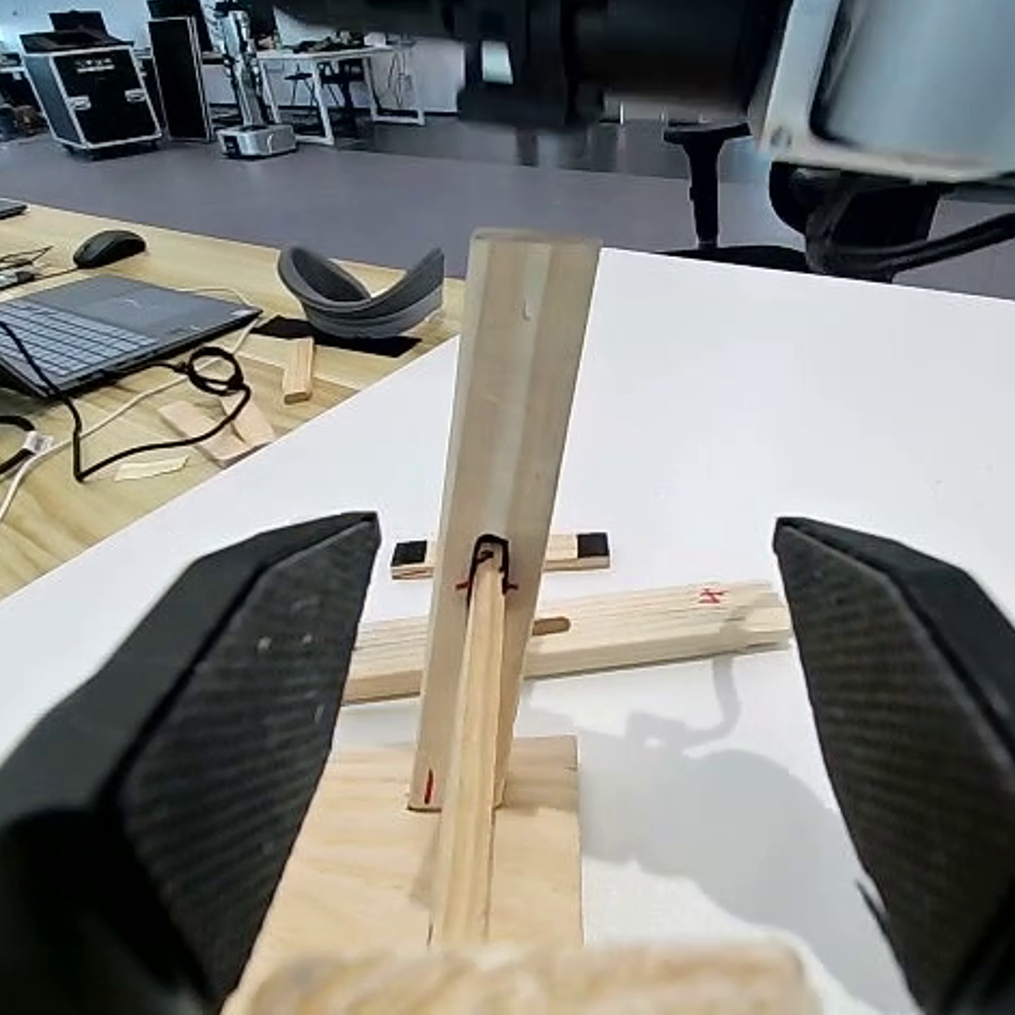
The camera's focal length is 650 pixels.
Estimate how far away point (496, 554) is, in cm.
15.6
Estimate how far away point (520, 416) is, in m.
0.146
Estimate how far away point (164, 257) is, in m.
0.977
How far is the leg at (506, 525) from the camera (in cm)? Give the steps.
Actual size ≈ 2.5 cm
Edge pixels: (441, 517), (548, 531)
Size in pixels = √((548 - 441)² + (531 - 517)²) = 108 px
Distance from the camera = focal length · actual size / size in pixels = 650 · 2.5 / 108 = 15.0 cm
